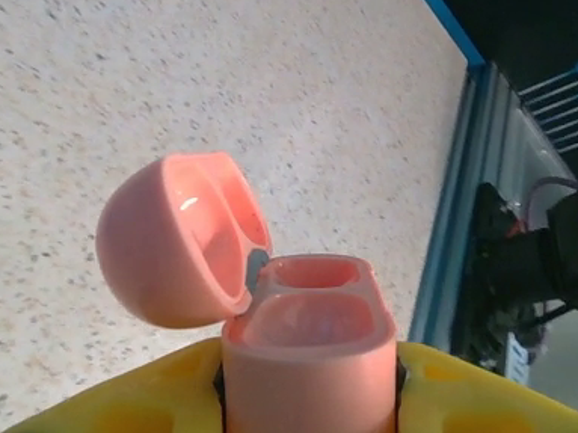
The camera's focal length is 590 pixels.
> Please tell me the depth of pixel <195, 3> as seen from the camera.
I'd estimate 378 millimetres.
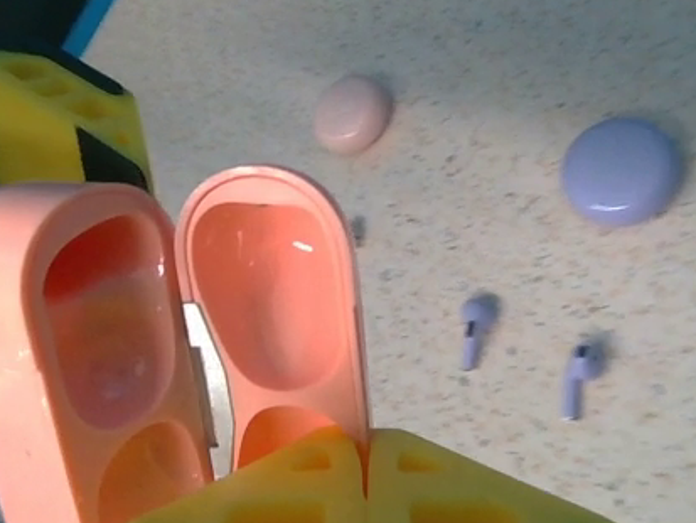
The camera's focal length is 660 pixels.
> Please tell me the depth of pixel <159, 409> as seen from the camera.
I'd estimate 93 millimetres.
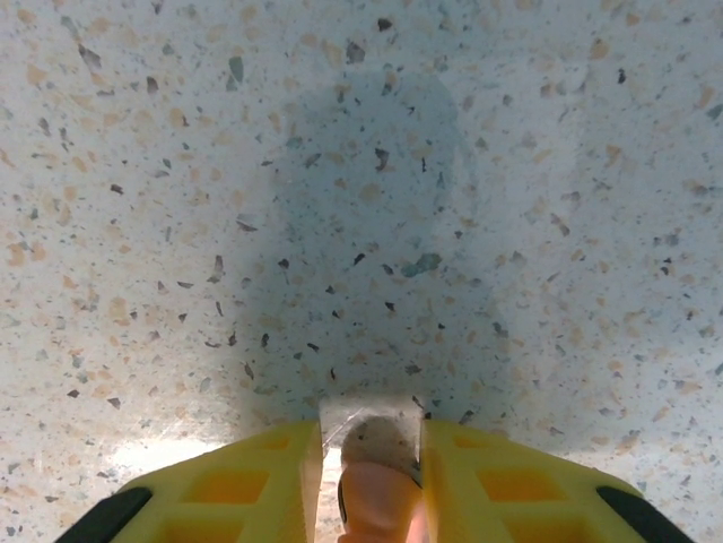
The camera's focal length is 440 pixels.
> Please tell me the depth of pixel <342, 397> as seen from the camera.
I'd estimate 90 millimetres.
